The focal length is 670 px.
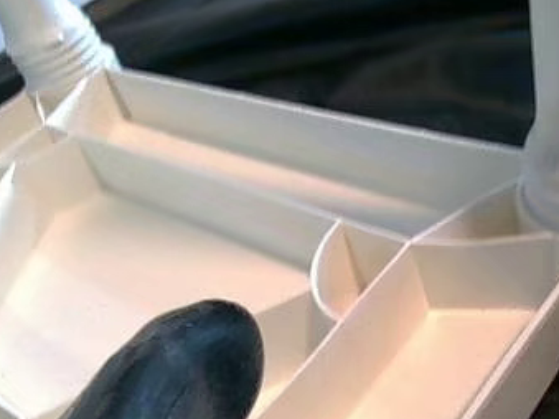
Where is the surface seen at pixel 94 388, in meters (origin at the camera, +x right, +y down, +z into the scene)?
(-0.020, 0.019, 0.073)

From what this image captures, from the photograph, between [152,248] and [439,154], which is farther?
[152,248]

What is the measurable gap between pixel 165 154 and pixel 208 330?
281 mm

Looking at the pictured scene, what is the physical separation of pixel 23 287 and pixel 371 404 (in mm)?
177

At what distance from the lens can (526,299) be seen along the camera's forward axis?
0.189 metres

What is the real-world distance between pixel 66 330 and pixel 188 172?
8.0 centimetres

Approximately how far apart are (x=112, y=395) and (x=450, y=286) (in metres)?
0.144

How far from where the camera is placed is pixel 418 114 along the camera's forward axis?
32.3cm

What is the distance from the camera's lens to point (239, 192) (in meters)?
0.271

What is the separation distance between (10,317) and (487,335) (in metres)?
0.192

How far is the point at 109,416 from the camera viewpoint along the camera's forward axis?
0.069m

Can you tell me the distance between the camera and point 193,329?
8.4 centimetres

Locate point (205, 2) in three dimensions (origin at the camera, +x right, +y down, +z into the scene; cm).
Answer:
(-5.2, -15.0, 52.3)

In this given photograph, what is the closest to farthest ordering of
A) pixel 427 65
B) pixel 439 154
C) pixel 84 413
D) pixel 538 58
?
pixel 84 413 → pixel 538 58 → pixel 439 154 → pixel 427 65

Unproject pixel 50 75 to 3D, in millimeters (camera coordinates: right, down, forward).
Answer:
(-120, -70, 386)

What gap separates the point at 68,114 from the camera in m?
0.369

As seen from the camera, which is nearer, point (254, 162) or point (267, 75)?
point (254, 162)

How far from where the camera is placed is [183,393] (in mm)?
75

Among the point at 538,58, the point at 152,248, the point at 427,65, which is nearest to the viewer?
the point at 538,58

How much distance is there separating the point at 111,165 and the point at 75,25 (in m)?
0.092

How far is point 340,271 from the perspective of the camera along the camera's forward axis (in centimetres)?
22.6

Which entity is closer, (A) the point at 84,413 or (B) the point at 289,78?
(A) the point at 84,413

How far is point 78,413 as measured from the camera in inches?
2.76
